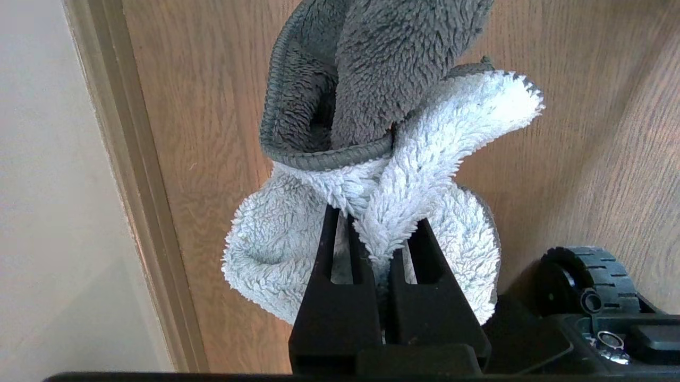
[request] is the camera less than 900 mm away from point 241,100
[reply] Yes
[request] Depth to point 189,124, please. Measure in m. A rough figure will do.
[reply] 0.46 m
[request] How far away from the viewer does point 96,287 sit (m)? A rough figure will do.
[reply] 0.41 m
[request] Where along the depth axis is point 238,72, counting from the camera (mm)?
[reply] 437 mm
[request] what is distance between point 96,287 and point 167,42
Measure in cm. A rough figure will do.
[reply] 31 cm
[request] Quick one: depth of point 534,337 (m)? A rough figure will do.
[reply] 0.37 m
